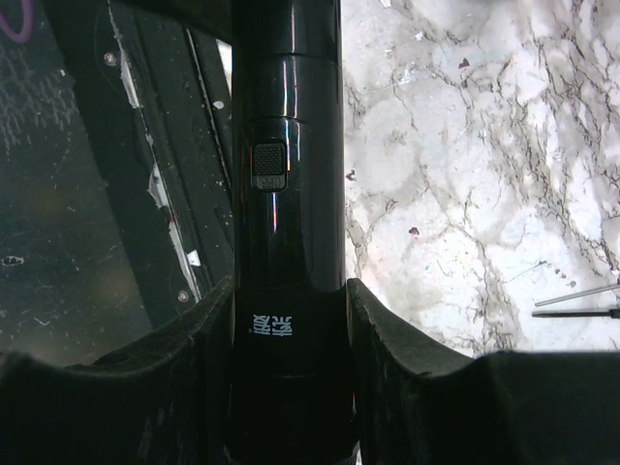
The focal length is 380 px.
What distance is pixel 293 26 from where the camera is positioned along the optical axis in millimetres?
108

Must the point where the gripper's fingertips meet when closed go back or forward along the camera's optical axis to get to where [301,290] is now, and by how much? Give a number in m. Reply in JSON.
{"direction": "back", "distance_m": 0.037}

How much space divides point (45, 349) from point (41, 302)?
0.056 meters

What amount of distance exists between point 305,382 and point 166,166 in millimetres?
319

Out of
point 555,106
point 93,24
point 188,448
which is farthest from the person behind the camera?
point 93,24

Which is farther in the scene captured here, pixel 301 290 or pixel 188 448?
pixel 301 290

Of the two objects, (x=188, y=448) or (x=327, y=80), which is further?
(x=327, y=80)

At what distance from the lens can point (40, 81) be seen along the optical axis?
37.0 centimetres

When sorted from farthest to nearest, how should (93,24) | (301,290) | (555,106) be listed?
(93,24), (555,106), (301,290)

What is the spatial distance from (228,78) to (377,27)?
142 millimetres

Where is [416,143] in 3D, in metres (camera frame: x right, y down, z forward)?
(0.093, -0.083, 0.343)

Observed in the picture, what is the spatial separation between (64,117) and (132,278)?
0.572 feet

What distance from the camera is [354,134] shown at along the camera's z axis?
0.348 metres

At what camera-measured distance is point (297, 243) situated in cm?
11.0

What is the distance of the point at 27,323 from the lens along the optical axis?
1.394 feet

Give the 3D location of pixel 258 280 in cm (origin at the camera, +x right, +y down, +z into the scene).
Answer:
(-1.6, 1.3, 11.3)

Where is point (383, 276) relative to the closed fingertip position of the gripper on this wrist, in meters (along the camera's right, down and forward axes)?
(0.074, 0.021, 0.222)

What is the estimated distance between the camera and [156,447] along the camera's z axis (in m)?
0.069

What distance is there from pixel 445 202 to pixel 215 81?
0.243 metres

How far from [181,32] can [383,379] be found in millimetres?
373

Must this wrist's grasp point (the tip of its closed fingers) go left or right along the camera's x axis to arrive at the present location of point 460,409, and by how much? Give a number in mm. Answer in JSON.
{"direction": "right", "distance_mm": 24}

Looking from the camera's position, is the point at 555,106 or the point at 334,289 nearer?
the point at 334,289

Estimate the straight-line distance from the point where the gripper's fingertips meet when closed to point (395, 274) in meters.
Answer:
0.237

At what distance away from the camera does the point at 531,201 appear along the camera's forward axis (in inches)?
13.45

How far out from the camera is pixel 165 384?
6.9 cm

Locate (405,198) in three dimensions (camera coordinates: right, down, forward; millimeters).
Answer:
(86, -35, 354)

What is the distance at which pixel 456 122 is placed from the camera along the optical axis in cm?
33.6
